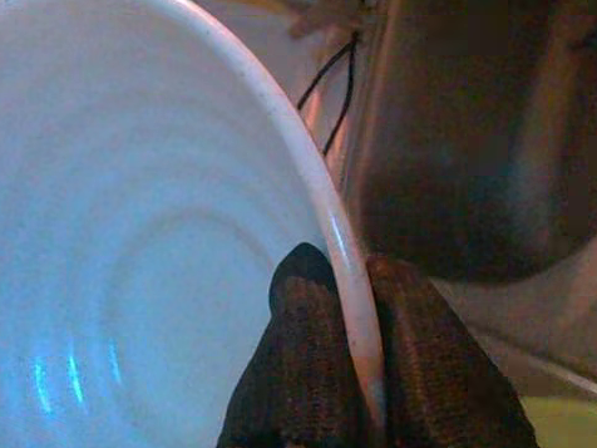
shallower of the spot at pixel (x=380, y=294) and the spot at pixel (x=176, y=431) = spot at pixel (x=380, y=294)
the spot at pixel (x=176, y=431) to the spot at pixel (x=8, y=146) straight line (centimeters) = 9.3
Euclidean distance the spot at pixel (x=389, y=9) to the spot at pixel (x=117, y=89) (centimeters) = 42.7
estimated 3D distance, the spot at pixel (x=123, y=152) to the spot at pixel (x=45, y=353) (centimeters) = 7.3
the spot at pixel (x=45, y=353) depth (centimeters) = 16.3
the spot at pixel (x=389, y=9) minus the spot at pixel (x=117, y=89) depth (centimeters) = 36.6
